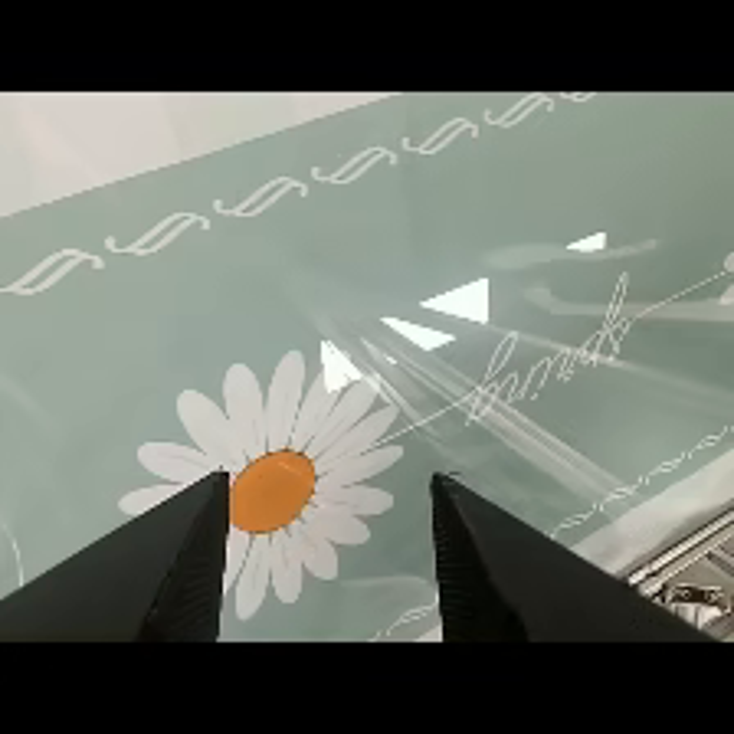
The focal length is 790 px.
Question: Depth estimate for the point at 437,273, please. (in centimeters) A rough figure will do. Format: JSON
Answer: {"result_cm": 30}

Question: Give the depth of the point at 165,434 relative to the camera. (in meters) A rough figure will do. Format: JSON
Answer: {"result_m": 0.27}

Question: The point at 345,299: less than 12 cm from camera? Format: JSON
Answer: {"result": false}

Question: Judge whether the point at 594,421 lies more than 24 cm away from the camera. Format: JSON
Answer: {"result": true}

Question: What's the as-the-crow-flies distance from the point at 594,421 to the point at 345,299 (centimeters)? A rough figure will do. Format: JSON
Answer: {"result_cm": 17}

